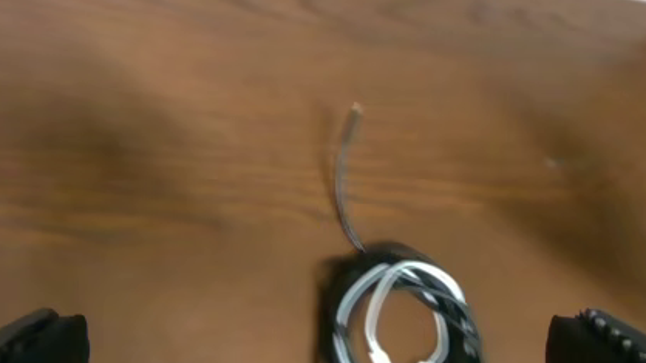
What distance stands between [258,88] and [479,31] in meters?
0.329

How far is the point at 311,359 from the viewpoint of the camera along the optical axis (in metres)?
0.369

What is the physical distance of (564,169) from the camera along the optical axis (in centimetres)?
57.8

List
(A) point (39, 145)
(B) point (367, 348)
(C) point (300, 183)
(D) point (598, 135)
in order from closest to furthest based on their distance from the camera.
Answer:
(A) point (39, 145) → (B) point (367, 348) → (C) point (300, 183) → (D) point (598, 135)

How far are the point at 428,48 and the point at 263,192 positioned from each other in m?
0.286

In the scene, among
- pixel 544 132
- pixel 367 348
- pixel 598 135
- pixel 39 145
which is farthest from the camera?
pixel 598 135

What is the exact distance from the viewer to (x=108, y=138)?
37.7 cm

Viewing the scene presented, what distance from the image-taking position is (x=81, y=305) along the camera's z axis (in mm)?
324

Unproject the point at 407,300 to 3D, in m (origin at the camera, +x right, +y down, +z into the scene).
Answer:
(0.070, 0.099, 0.422)

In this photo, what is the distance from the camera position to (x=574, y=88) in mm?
658

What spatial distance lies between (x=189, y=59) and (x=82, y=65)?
0.284 feet

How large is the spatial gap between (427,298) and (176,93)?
27.0cm

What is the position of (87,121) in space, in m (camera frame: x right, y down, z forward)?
(-0.178, -0.046, 0.376)

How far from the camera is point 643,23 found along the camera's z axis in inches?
32.72

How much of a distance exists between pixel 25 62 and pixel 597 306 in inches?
22.09

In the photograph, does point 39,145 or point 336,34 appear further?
point 336,34

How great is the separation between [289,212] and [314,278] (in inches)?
2.24

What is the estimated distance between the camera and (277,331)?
1.205 feet

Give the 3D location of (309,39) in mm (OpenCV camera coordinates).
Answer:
(-13, -144, 504)

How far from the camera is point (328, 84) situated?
1.603 ft

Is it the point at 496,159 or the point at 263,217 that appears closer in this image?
the point at 263,217

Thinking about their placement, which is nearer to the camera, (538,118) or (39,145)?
(39,145)

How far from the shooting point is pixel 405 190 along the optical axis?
47.1 cm
